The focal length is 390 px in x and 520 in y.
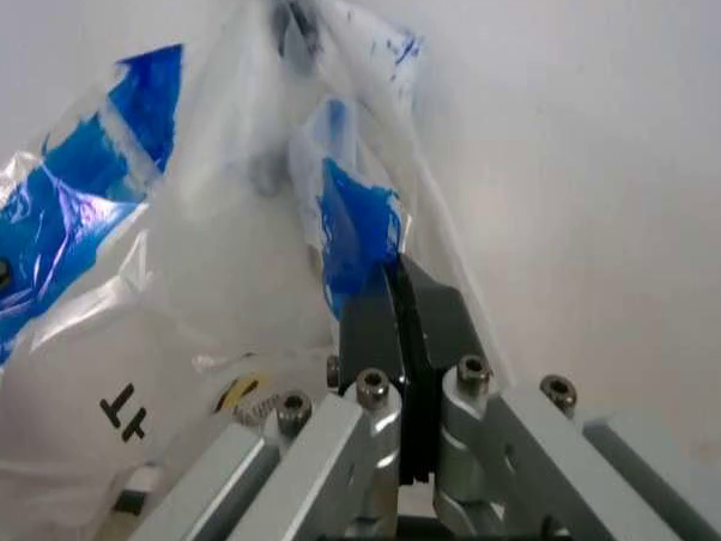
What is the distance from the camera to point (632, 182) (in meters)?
0.36

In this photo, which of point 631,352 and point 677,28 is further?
point 631,352

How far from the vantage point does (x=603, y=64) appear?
1.115ft

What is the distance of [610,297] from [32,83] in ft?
2.41

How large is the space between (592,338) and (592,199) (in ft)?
0.39

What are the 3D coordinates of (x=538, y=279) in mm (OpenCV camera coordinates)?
(186, 7, 416)

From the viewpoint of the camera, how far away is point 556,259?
0.40 metres

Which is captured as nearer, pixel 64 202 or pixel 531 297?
pixel 64 202

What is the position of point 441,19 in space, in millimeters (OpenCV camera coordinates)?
(73, -172, 360)

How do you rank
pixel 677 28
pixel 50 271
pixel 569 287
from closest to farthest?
pixel 50 271 < pixel 677 28 < pixel 569 287

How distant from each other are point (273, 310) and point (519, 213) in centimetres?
27.0

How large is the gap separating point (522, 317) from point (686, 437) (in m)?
0.21

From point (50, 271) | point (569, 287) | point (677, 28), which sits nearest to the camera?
point (50, 271)

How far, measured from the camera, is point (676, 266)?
0.38 metres

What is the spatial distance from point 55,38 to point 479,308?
573 mm

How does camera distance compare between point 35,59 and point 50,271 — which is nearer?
point 50,271

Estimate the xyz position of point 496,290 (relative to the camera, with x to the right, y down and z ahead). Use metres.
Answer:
(0.147, 0.016, 0.431)

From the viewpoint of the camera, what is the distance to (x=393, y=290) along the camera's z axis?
0.12 m

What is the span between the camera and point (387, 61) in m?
0.37

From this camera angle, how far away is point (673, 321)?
395 millimetres

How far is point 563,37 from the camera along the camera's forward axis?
0.34 m

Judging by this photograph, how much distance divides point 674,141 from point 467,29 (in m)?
0.20

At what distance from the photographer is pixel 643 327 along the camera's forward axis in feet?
1.33
